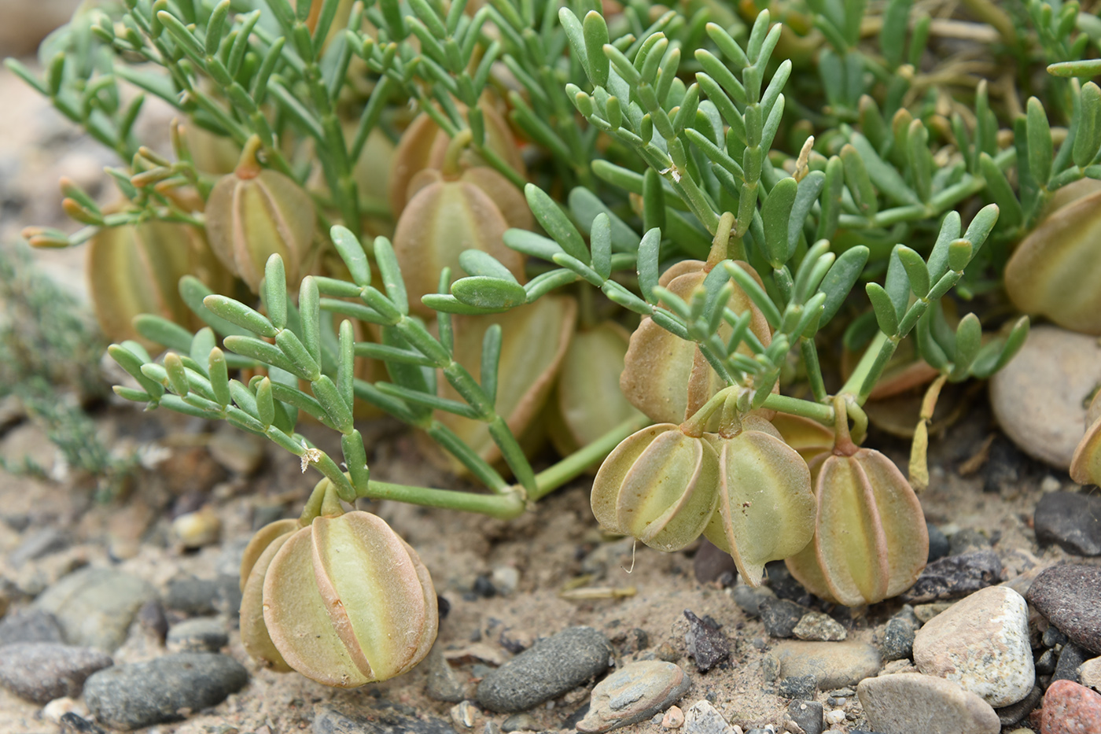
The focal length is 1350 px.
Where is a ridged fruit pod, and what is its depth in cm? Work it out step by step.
Pixel: (349, 601)
Edges: (278, 539), (420, 660)
Size in pixels = √((420 - 278)² + (660 - 539)²) = 187 px
Real size ≈ 2.3 cm
Depth = focal length × real size / size in pixels = 1350 × 2.3 / 187 = 16.6 cm
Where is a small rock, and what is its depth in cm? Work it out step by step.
Pixel: (161, 687)
Edges: (86, 701), (247, 673)
Size in pixels = √((247 - 86)² + (701 - 673)²) = 163 px
Real size ≈ 2.2 cm
Depth = focal length × real size / size in pixels = 1350 × 2.2 / 163 = 18.2 cm
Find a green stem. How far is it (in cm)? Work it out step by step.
Pixel: (585, 458)
Edges: (528, 496), (646, 417)
Size in pixels = √((646 - 528)² + (496 - 417)²) = 142 px
Real size ≈ 2.0 cm
Depth = focal length × real size / size in pixels = 1350 × 2.0 / 142 = 19.0 cm
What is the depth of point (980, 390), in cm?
20.5
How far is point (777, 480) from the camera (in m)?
0.16
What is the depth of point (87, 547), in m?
0.23
